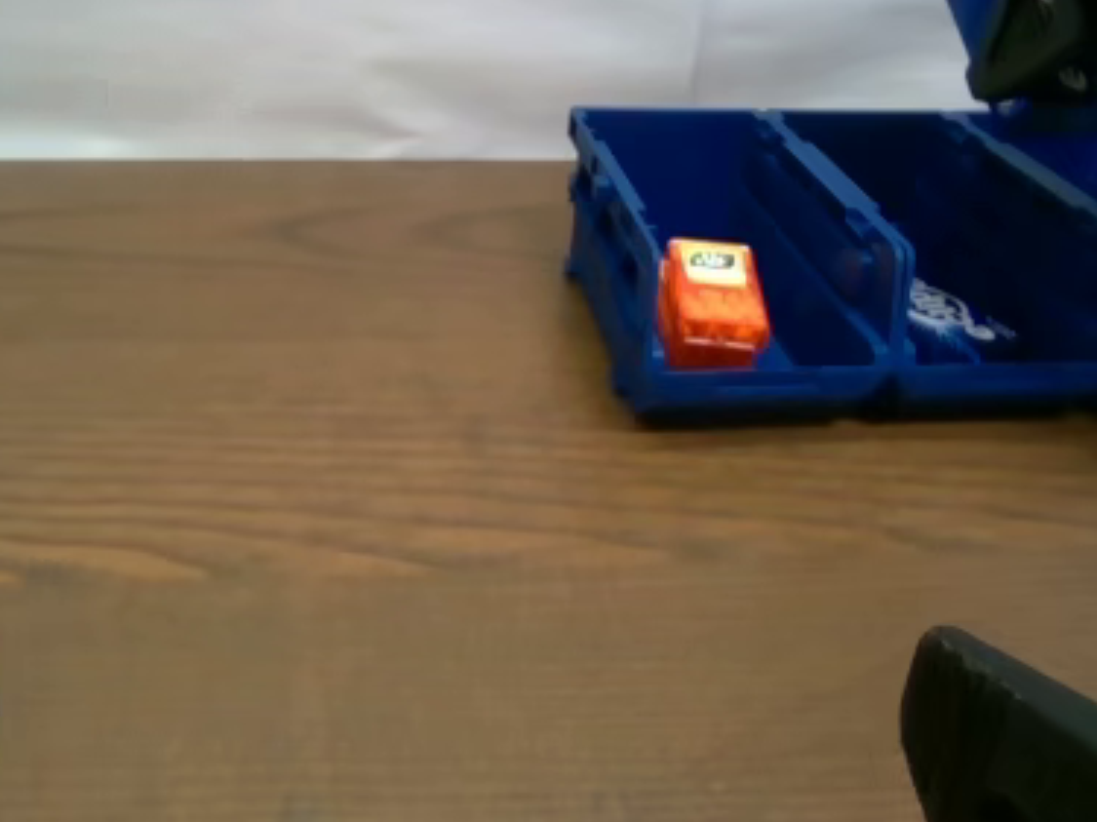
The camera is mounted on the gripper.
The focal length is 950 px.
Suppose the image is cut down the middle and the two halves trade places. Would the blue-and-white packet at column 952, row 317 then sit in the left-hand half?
yes

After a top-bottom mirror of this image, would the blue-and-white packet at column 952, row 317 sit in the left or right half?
right

